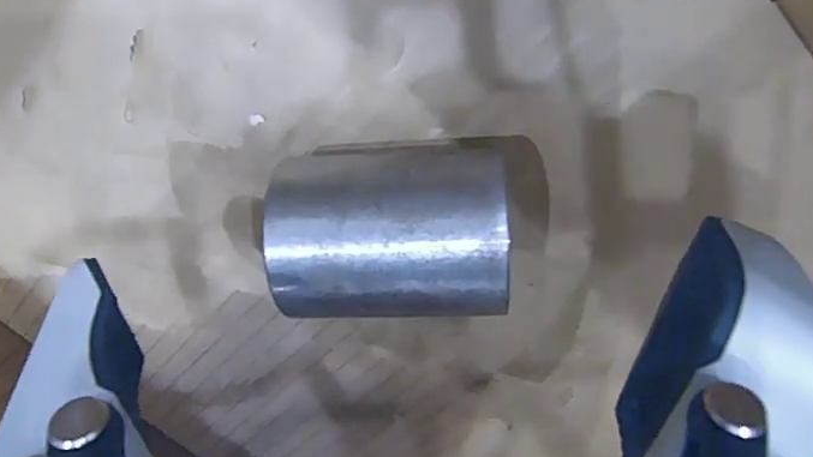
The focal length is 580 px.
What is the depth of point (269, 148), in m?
0.151
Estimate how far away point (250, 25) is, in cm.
13.8
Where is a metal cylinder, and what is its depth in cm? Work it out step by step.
Location: (389, 244)
Endpoints: (262, 233), (509, 228)
Apparent size = sqrt((509 - 262)^2 + (233 - 228)^2) = 247 px
Real size: about 5.4 cm
Distance from the camera = focal length * real size / apparent size = 580 * 5.4 / 247 = 12.7 cm
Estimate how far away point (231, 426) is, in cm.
19.4
